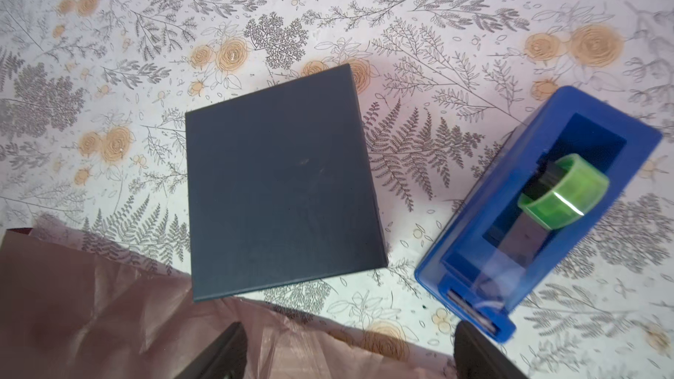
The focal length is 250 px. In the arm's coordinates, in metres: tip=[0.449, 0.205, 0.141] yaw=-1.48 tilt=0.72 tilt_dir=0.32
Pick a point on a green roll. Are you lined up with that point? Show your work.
Green roll: at (564, 195)
Going straight down, the gripper lands at: (377, 293)
Gap right in the image ≈ 0.110 m
Gap up in the image ≈ 0.057 m
Image right, in the arm's axes = (cos(yaw), sin(yaw)) = (cos(-1.48), sin(-1.48)) = (0.091, -0.996)
Image up, in the arm's axes = (-sin(yaw), cos(yaw)) = (0.996, 0.091)
Move = gap right * image right + gap up * image up = 0.110 * (0.091, -0.996) + 0.057 * (0.996, 0.091) = (0.067, -0.104) m
Target = tip + move = (0.449, 0.205) + (0.067, -0.104) = (0.516, 0.101) m
Length of the move = sqrt(0.067^2 + (-0.104)^2) = 0.124 m
Lined up (within 0.02 m)? 0.124 >= 0.02, so no
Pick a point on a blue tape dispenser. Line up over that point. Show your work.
Blue tape dispenser: at (537, 210)
Going straight down, the gripper lands at: (377, 293)
Gap right in the image ≈ 0.100 m
Gap up in the image ≈ 0.052 m
Image right, in the arm's axes = (cos(yaw), sin(yaw)) = (cos(-1.48), sin(-1.48)) = (0.091, -0.996)
Image up, in the arm's axes = (-sin(yaw), cos(yaw)) = (0.996, 0.091)
Move = gap right * image right + gap up * image up = 0.100 * (0.091, -0.996) + 0.052 * (0.996, 0.091) = (0.061, -0.095) m
Target = tip + move = (0.449, 0.205) + (0.061, -0.095) = (0.510, 0.110) m
Length of the move = sqrt(0.061^2 + (-0.095)^2) = 0.113 m
Lined up before the move (within 0.02 m)? 0.113 >= 0.02, so no
